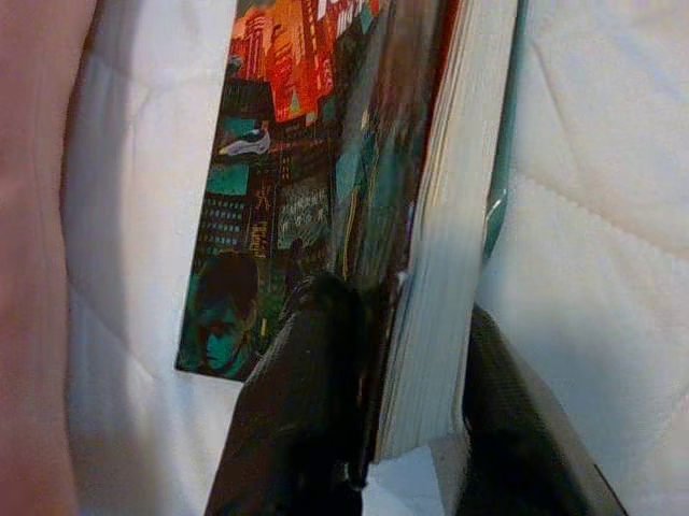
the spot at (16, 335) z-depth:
0.142 m
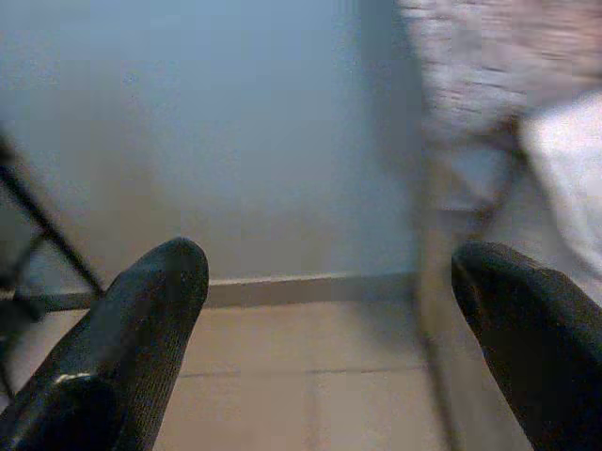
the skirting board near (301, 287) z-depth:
0.877 m
